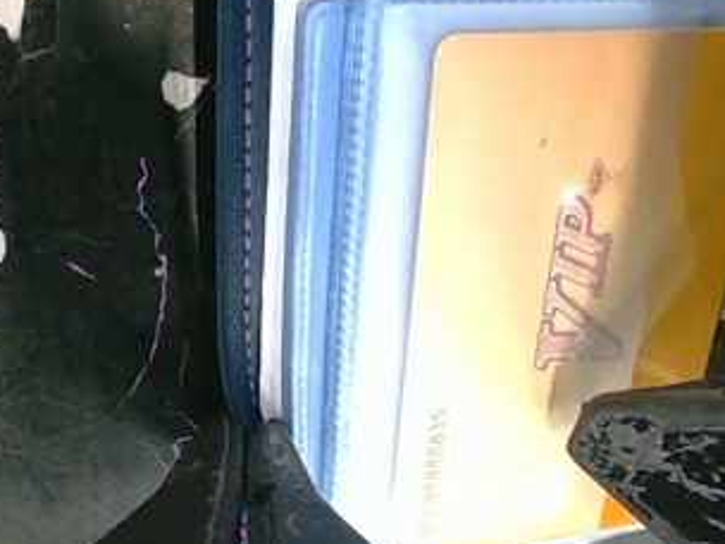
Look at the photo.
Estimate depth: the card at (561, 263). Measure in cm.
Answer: roughly 14.1 centimetres
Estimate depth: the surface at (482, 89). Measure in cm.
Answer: roughly 12.7 centimetres
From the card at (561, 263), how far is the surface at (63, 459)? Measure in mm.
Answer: roughly 82 millimetres
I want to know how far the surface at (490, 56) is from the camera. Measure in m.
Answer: roughly 0.126 metres
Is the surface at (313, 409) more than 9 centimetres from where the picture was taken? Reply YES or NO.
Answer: YES
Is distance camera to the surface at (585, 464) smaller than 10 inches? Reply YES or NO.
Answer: YES
